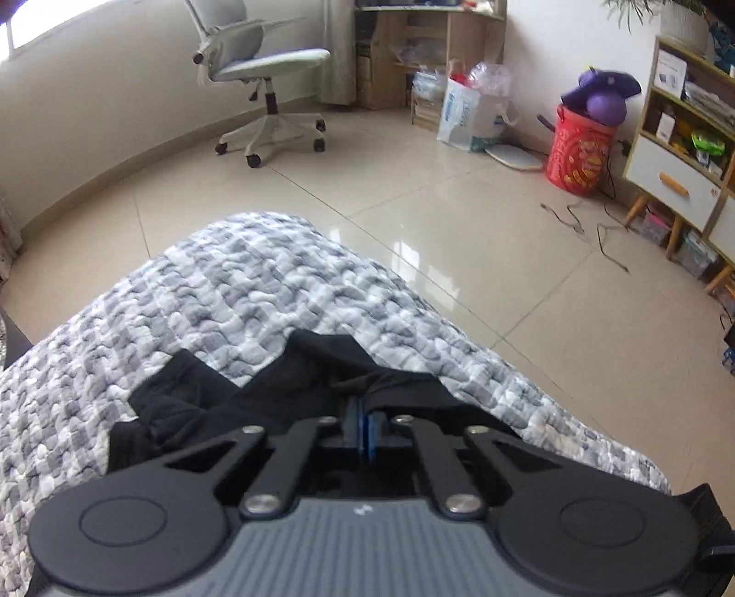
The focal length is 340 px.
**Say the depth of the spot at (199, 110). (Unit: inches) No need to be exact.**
63 inches

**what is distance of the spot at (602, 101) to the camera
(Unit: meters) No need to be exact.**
0.86 meters

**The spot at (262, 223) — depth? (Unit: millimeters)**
346 millimeters

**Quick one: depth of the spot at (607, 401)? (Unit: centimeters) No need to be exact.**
63 centimeters

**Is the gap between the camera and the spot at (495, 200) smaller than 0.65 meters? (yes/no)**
no

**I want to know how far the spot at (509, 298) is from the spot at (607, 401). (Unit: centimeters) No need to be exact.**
37 centimeters

